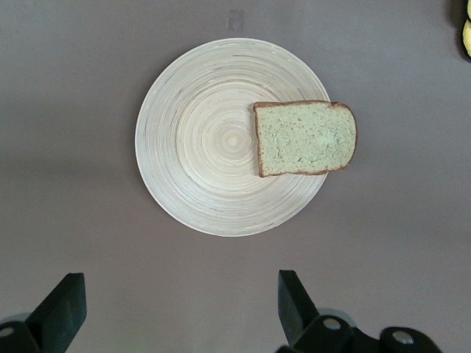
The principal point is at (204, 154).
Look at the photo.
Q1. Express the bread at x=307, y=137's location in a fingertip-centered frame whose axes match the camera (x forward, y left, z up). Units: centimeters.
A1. (31.3, -16.1, 8.7)

